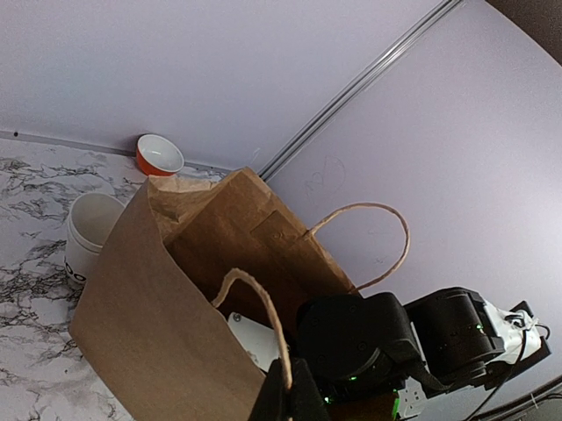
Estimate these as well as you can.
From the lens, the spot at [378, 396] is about 21.0 centimetres away.
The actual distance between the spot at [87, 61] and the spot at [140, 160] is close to 23.6 centimetres.
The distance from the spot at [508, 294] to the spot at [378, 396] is 59.4 centimetres.
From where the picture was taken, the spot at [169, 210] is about 22.1 centimetres away.
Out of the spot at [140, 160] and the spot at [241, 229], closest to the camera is the spot at [241, 229].
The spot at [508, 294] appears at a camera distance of 57.1 centimetres.
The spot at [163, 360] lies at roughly 21.7 centimetres from the camera.
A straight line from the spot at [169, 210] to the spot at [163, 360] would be 12.8 centimetres long.
